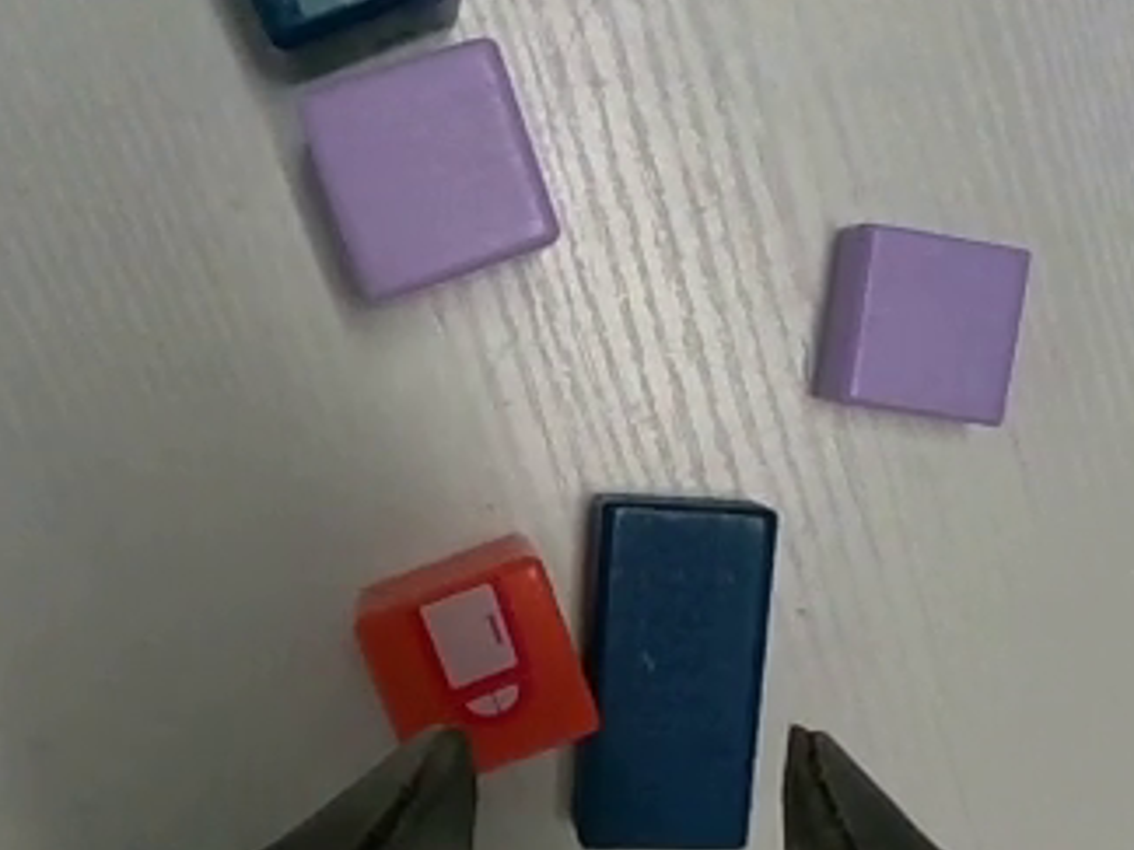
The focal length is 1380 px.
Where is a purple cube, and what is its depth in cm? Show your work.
Pixel: (929, 309)
Edges: (826, 308), (1016, 338)
Span in pixels = √((1016 - 826)² + (338 - 308)²) = 192 px
Physical span ≈ 3.2 cm
Depth = focal length × physical span / span in pixels = 1380 × 3.2 / 192 = 23.0 cm
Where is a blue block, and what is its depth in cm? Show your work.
Pixel: (677, 564)
Edges: (662, 849), (686, 500)
Span in pixels = √((686 - 662)² + (849 - 500)²) = 350 px
Physical span ≈ 6.0 cm
Depth = focal length × physical span / span in pixels = 1380 × 6.0 / 350 = 23.7 cm
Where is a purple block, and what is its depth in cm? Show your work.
Pixel: (439, 197)
Edges: (392, 63), (462, 275)
Span in pixels = √((462 - 392)² + (275 - 63)²) = 223 px
Physical span ≈ 3.0 cm
Depth = focal length × physical span / span in pixels = 1380 × 3.0 / 223 = 18.6 cm
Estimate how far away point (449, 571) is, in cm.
21.5
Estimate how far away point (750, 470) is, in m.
0.24
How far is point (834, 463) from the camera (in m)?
0.24
